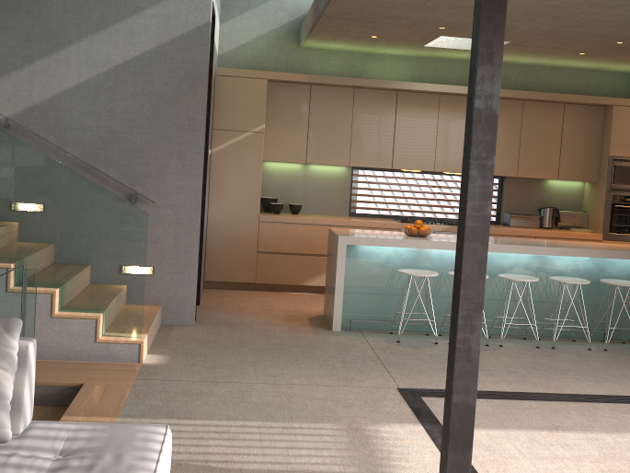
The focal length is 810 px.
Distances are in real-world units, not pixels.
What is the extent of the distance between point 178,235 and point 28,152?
1.81 m

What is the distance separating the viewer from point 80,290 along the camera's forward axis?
6.07 meters

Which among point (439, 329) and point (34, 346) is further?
point (439, 329)

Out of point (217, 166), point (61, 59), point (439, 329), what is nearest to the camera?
point (61, 59)

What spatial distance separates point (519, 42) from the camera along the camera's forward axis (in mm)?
8481

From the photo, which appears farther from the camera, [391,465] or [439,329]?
[439,329]

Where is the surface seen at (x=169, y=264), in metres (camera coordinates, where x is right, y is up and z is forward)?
(-1.32, -0.25, 7.43)

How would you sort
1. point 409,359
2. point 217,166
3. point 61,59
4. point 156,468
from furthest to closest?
1. point 217,166
2. point 61,59
3. point 409,359
4. point 156,468

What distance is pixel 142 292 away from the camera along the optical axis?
611cm

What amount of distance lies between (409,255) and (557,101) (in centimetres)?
344

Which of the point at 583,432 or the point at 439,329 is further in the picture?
the point at 439,329

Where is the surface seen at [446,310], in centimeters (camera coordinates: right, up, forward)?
(124, -70, 768)

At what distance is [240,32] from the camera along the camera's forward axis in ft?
32.4

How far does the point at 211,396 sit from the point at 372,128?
515 cm

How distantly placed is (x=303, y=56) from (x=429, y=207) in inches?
98.7

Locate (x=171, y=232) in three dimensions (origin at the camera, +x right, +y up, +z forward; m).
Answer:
(-1.30, 0.04, 7.40)

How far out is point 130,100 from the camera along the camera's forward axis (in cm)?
725

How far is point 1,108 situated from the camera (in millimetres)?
7152

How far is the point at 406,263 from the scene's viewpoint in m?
7.81

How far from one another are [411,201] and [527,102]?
6.21ft

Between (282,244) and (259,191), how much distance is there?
673 mm

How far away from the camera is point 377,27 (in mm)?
8083

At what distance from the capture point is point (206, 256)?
9.50 meters
